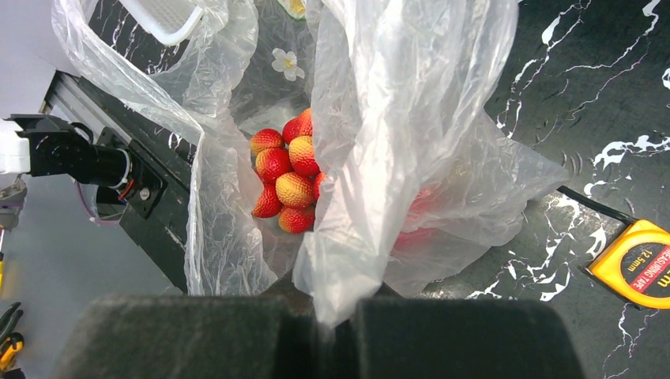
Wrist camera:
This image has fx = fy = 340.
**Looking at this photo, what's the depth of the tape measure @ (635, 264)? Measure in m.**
0.255

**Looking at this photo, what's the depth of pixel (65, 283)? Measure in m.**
0.614

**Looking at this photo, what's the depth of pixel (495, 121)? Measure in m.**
0.327

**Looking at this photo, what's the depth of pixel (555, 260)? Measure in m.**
0.295

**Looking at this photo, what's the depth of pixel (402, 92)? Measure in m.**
0.095

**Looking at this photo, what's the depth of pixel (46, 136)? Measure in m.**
0.429

